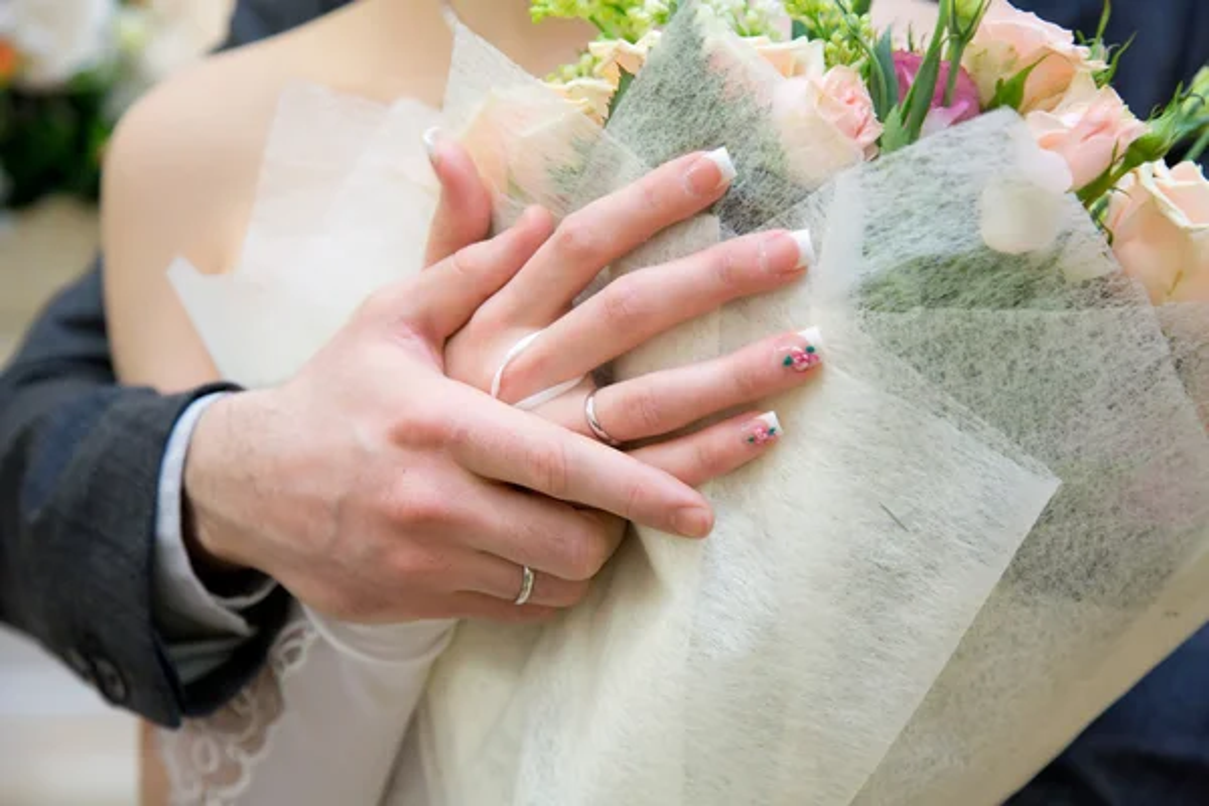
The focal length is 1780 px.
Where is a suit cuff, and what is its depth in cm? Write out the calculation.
Pixel: (180, 583)
Opposite edges: (182, 414), (206, 674)
Span in pixels = sqrt((206 - 182)**2 + (674 - 414)**2) = 261 px
Actual span ~ 9.5 cm
Depth = focal length * actual span / span in pixels = 1780 * 9.5 / 261 = 64.8 cm
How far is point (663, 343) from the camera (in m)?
0.530
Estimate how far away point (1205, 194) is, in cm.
48.4
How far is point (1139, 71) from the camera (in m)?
0.676
